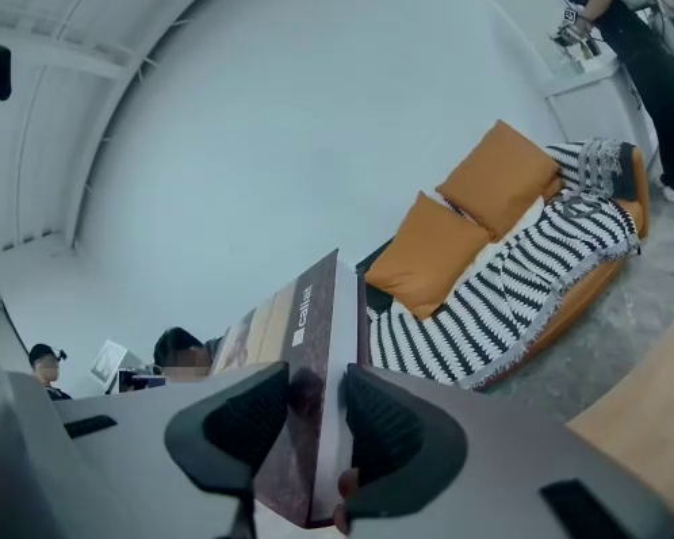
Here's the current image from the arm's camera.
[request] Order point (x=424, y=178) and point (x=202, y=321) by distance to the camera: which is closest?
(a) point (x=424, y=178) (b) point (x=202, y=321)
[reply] (a) point (x=424, y=178)
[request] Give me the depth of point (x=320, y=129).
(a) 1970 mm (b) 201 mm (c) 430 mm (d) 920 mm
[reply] (d) 920 mm
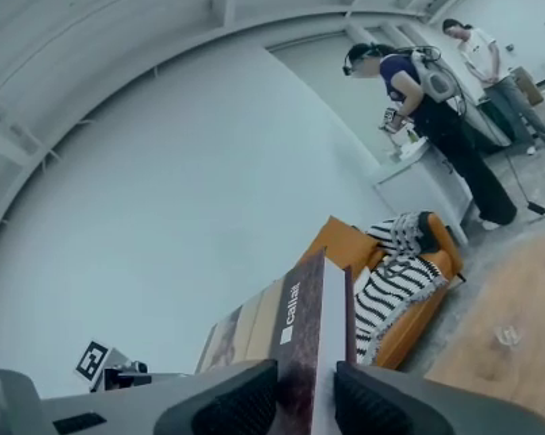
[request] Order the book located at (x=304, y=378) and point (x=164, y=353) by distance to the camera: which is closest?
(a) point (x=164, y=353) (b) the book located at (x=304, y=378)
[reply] (b) the book located at (x=304, y=378)
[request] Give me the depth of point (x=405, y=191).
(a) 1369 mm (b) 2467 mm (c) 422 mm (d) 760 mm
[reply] (a) 1369 mm
